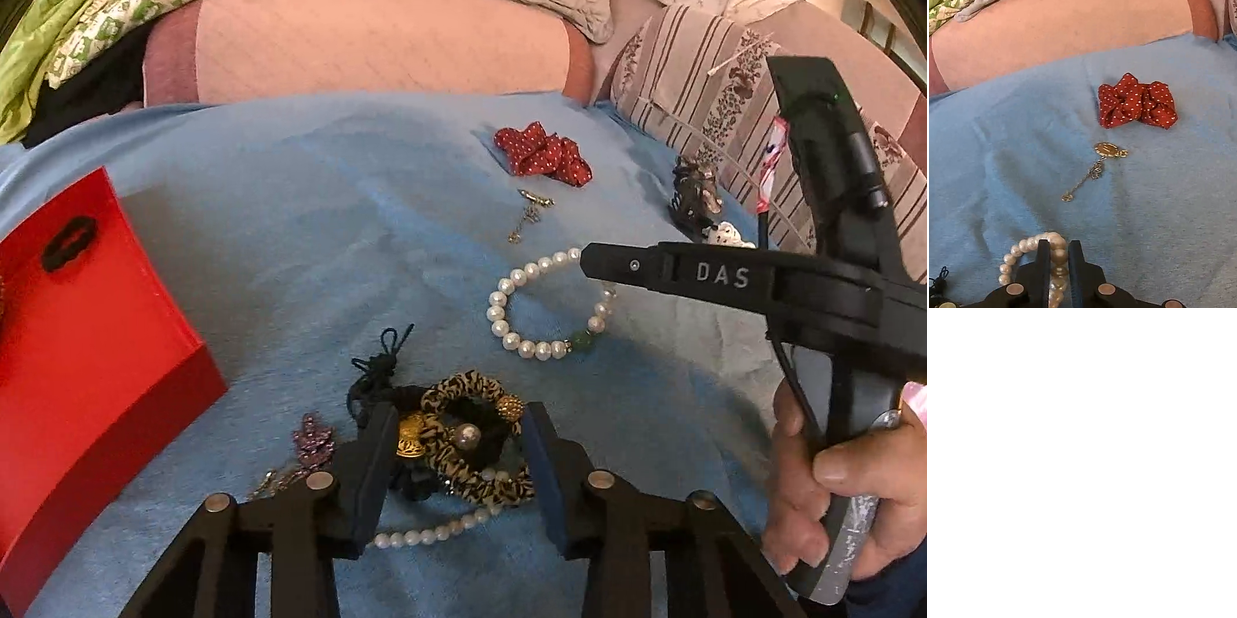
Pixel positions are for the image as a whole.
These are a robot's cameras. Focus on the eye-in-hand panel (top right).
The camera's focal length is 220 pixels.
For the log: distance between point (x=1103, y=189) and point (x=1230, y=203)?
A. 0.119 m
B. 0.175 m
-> A
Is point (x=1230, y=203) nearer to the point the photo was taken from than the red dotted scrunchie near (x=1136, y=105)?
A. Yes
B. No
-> A
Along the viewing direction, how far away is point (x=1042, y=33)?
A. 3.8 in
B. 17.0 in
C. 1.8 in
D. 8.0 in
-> B
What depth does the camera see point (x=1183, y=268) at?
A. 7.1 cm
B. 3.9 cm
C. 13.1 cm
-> C
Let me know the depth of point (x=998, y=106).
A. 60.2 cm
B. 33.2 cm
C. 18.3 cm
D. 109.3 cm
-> B
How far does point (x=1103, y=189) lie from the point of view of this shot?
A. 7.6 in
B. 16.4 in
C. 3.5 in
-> A
